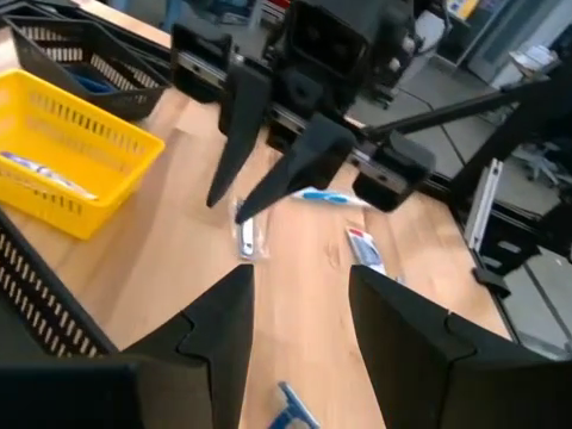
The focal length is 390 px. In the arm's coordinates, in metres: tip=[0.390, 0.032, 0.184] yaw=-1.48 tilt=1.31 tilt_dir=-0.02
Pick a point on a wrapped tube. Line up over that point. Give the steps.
Wrapped tube: pixel (247, 238)
Where the gripper would land: below the image
Error right in the image ≈ 0.037 m
Error up in the image ≈ 0.232 m
Image right, in the arm's axes = (cos(yaw), sin(yaw)) = (cos(-1.48), sin(-1.48)) = (0.091, -0.996)
Image up, in the arm's axes = (-sin(yaw), cos(yaw)) = (0.996, 0.091)
Move = error right × image right + error up × image up = 0.037 × (0.091, -0.996) + 0.232 × (0.996, 0.091) = (0.234, -0.016) m
New position = tip + move = (0.390, 0.032) + (0.234, -0.016) = (0.624, 0.016) m
Distance to move = √(0.234² + (-0.016)²) = 0.235 m
Lined up to begin with (within 0.02 m)? 0.235 ≥ 0.02, so no
